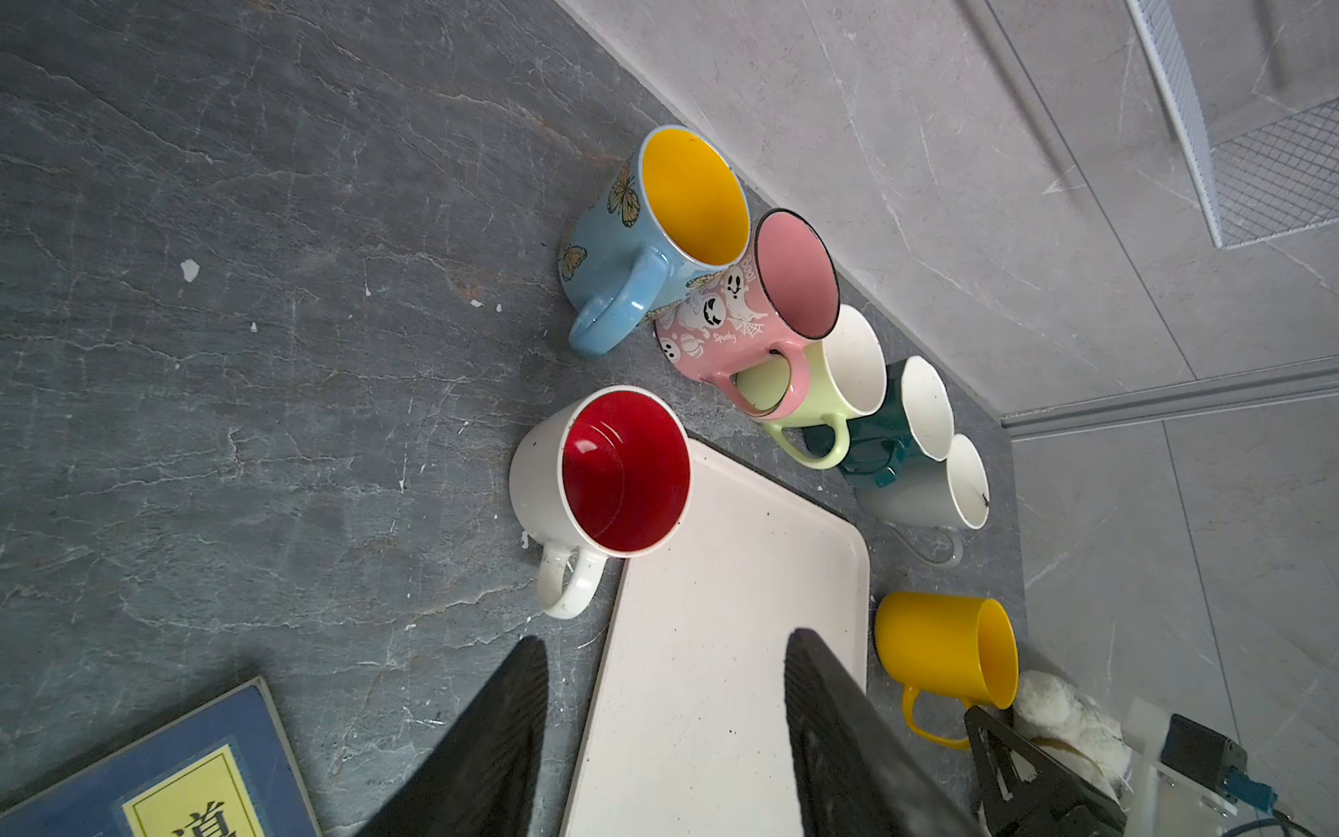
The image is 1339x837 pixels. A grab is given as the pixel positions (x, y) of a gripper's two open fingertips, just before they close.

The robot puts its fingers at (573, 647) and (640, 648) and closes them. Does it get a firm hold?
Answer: Yes

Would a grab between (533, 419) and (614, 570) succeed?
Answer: Yes

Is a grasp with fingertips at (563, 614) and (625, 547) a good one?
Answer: No

